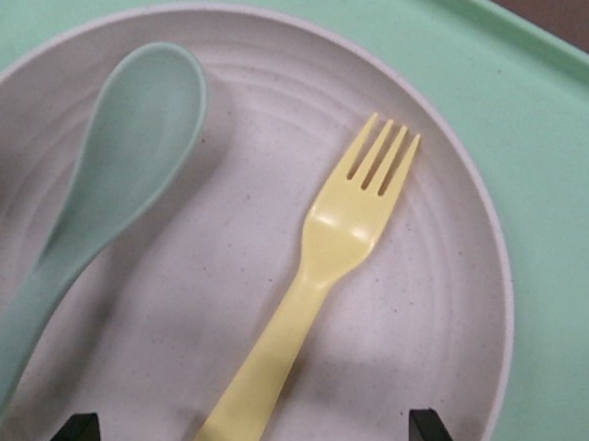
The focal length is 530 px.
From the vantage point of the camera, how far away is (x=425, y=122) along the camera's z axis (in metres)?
0.167

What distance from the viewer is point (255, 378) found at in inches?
7.17

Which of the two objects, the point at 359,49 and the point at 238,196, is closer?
the point at 359,49

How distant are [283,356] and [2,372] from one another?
0.090 metres

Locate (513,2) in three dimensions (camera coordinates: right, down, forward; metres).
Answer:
(0.080, -0.080, 0.192)

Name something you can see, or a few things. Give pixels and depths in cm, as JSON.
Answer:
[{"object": "yellow fork", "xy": [294, 325], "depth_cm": 18.2}, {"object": "grey-green spoon", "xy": [84, 223], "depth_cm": 16.8}]

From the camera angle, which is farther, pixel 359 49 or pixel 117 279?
pixel 117 279

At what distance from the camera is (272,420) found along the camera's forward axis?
0.185 metres

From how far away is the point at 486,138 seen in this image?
19.0 centimetres

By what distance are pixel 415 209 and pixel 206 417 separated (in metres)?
0.105

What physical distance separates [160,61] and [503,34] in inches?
4.67

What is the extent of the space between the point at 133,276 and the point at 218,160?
52 millimetres

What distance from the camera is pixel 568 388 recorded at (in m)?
0.188

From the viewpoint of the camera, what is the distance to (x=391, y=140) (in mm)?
178

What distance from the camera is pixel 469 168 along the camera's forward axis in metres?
0.163

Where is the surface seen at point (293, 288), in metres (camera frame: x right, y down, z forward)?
(0.000, 0.024, 0.184)

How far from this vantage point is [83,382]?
187mm
